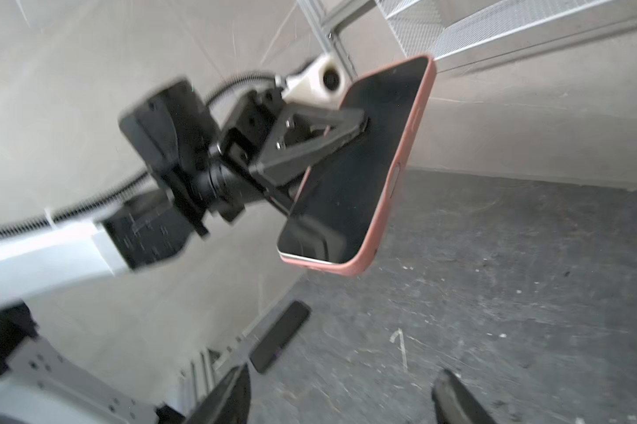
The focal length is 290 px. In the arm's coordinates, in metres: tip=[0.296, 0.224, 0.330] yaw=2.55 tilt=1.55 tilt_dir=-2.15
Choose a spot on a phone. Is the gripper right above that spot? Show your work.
Phone: at (363, 164)
Where the gripper would land: below the picture
Offset right in the picture ≈ 0.028 m
Offset up in the picture ≈ 0.105 m
Picture right, in the arm's axes = (cos(yaw), sin(yaw)) = (cos(2.55), sin(2.55)) = (-0.830, 0.558)
Picture up, in the arm's axes = (-sin(yaw), cos(yaw)) = (-0.558, -0.830)
Move = offset right × picture right + offset up × picture up = 0.028 × (-0.830, 0.558) + 0.105 × (-0.558, -0.830) = (-0.082, -0.072) m
New position = tip + move = (0.296, 0.224) + (-0.082, -0.072) = (0.214, 0.152) m
Distance to move = √((-0.082)² + (-0.072)²) = 0.109 m
Lined up (within 0.02 m)? 0.109 ≥ 0.02, so no
